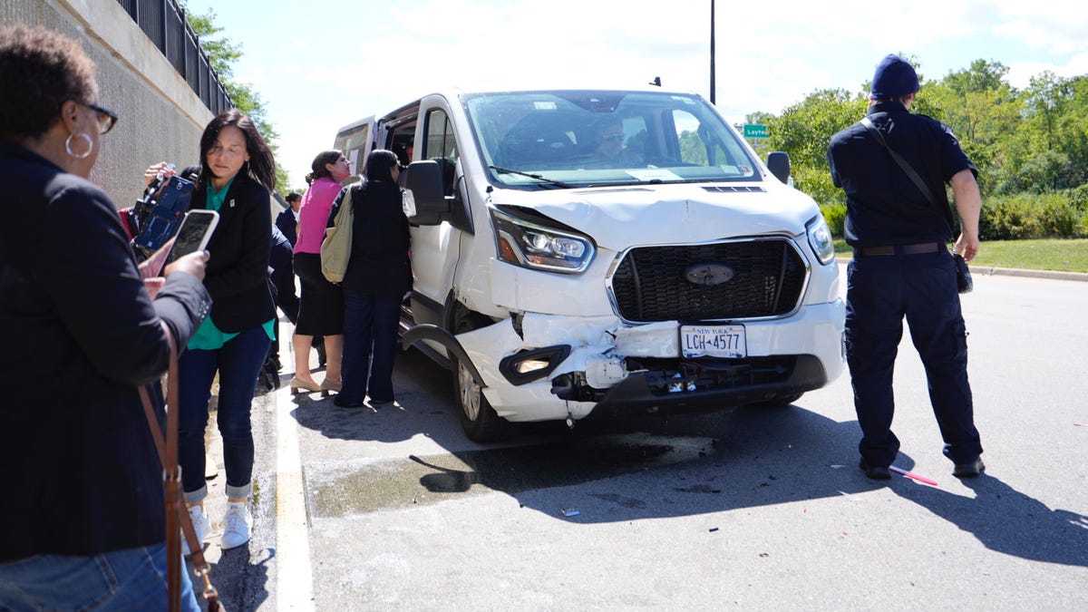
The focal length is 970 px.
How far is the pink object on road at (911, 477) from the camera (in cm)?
494.9
